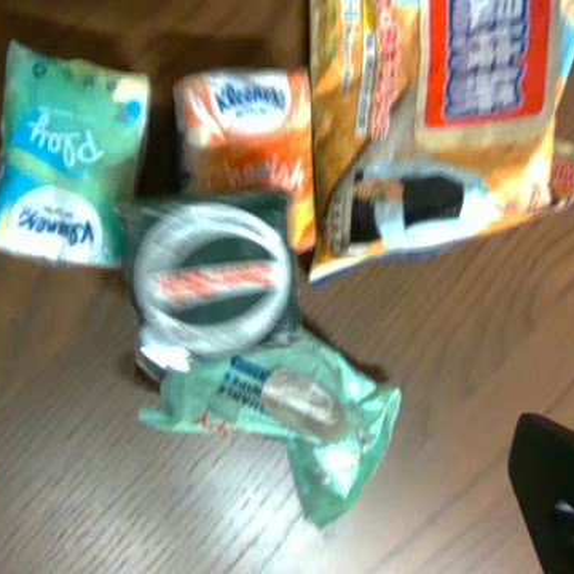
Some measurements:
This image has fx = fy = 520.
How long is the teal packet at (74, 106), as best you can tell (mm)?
73
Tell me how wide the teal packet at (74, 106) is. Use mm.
48
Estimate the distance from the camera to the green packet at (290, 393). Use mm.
221
